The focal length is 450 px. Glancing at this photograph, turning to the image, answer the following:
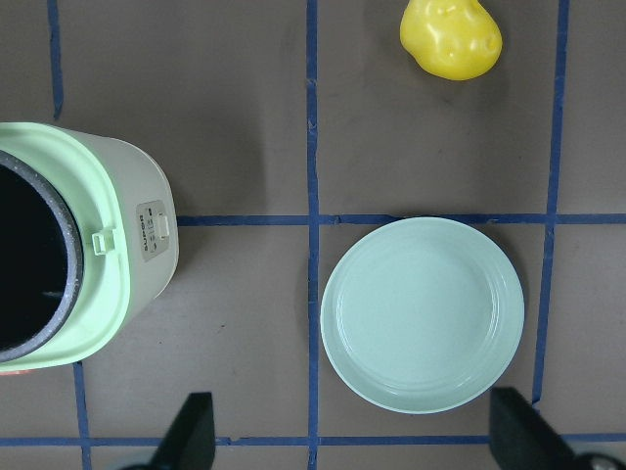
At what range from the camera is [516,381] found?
482 millimetres

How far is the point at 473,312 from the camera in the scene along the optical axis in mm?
464

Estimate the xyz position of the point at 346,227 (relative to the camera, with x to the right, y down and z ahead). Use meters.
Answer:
(0.028, -0.004, 0.458)

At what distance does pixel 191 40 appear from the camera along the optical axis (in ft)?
1.409

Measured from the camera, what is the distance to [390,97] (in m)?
0.438

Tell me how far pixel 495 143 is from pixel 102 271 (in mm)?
367

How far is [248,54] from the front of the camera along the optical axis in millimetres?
432

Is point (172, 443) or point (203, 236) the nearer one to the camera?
point (172, 443)

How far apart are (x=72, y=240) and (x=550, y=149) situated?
16.73 inches

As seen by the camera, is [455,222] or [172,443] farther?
[455,222]

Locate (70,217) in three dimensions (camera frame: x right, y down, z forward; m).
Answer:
(-0.155, -0.009, 0.282)

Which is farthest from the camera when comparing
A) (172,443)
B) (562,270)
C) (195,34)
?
(562,270)

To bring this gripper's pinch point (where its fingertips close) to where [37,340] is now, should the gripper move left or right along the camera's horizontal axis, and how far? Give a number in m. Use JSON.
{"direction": "left", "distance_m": 0.192}

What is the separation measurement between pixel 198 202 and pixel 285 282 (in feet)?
0.392

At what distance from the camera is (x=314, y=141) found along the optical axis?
44.4 cm

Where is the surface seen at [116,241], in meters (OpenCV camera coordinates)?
(-0.133, 0.006, 0.297)

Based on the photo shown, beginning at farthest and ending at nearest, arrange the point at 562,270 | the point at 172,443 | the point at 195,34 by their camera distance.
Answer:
the point at 562,270 → the point at 195,34 → the point at 172,443

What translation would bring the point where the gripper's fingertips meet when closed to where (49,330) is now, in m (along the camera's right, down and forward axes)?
(-0.184, 0.003, 0.130)

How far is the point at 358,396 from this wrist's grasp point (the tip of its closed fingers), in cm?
34.5

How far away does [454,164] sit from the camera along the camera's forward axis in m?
0.448

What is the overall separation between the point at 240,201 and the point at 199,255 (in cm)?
7.0

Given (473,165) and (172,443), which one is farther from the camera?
(473,165)

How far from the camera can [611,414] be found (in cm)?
48.8

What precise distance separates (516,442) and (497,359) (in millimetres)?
364

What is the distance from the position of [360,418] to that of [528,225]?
0.881 ft

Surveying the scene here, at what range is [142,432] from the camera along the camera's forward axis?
0.487 meters

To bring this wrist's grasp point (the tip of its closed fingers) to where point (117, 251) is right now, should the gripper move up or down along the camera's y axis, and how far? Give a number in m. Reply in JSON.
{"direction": "up", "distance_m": 0.047}
